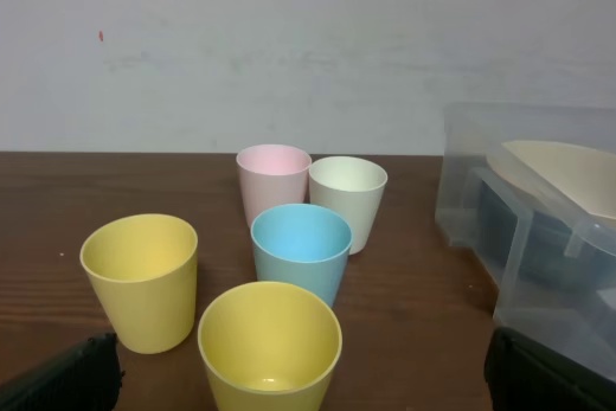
Question: To bring the yellow cup at pixel column 139, row 258 within the gripper's grasp, should the gripper travel toward the camera image's left side?
Answer: Yes

Question: If the image were flipped horizontally, which would be further left, the blue cup at pixel column 301, row 235 or the yellow cup at pixel column 139, row 258?
Answer: The blue cup

